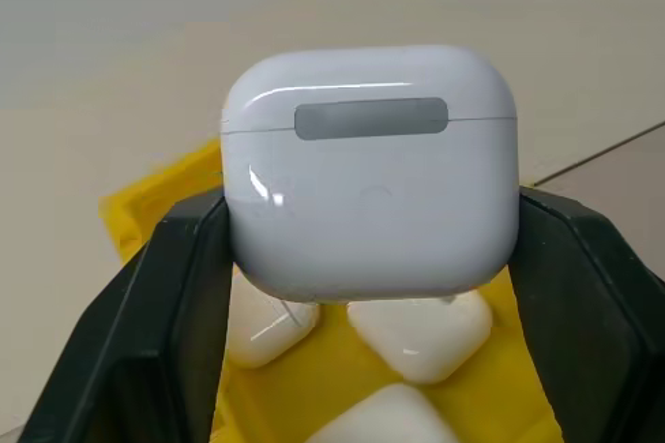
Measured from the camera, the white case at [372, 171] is 8.8 centimetres away.
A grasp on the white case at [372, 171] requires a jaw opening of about 4.9 centimetres.
